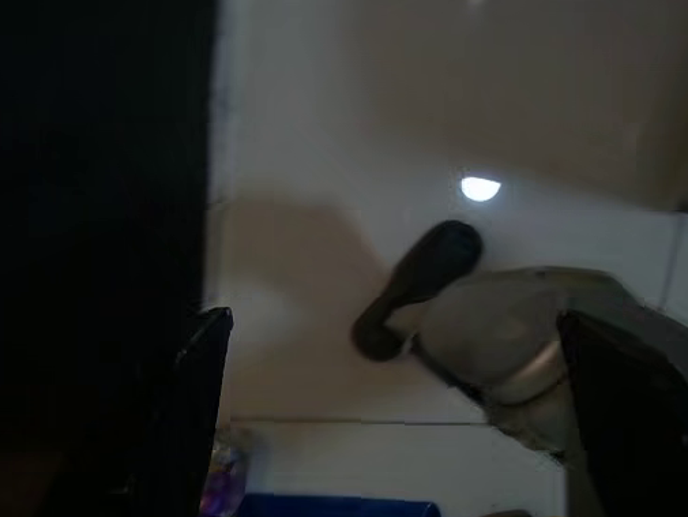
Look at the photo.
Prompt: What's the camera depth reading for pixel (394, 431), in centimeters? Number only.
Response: 70.5

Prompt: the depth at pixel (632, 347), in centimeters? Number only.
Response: 9.0

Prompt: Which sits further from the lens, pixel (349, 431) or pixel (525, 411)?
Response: pixel (349, 431)

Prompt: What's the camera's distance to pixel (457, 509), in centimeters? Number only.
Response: 74.1

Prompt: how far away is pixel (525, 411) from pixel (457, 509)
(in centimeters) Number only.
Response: 53.3

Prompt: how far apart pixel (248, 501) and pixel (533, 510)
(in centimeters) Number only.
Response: 39.2

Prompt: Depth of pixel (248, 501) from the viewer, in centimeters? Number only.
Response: 69.4

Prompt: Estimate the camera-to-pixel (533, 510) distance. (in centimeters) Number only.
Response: 75.5

